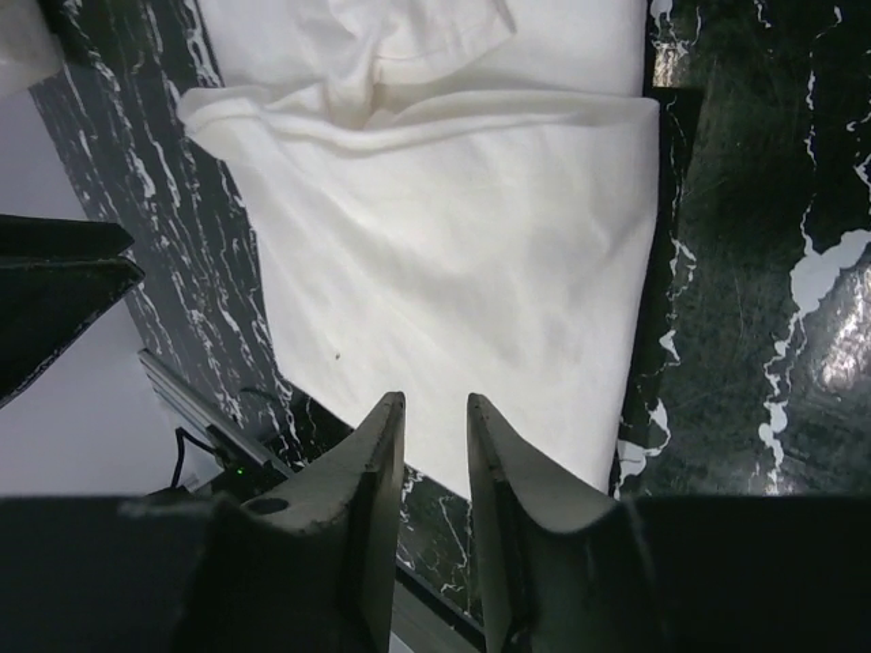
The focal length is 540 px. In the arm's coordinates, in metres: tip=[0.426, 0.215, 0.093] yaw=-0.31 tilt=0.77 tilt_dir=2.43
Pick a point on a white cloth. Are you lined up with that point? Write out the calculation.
White cloth: at (452, 200)
Where the gripper would land if it went straight down: (556, 310)
Error right in the image ~ -0.047 m
Error up in the image ~ 0.029 m
Image right, in the arm's axes = (cos(yaw), sin(yaw)) = (cos(-0.31), sin(-0.31)) = (0.952, -0.305)
Image up, in the arm's axes = (-sin(yaw), cos(yaw)) = (0.305, 0.952)
Move = error right * image right + error up * image up = -0.047 * (0.952, -0.305) + 0.029 * (0.305, 0.952) = (-0.036, 0.042) m
Target = tip + move = (0.426, 0.215) + (-0.036, 0.042) = (0.390, 0.257) m
Length of the move = sqrt((-0.036)**2 + 0.042**2) = 0.055 m
Lined up (within 0.02 m)? 0.055 >= 0.02, so no
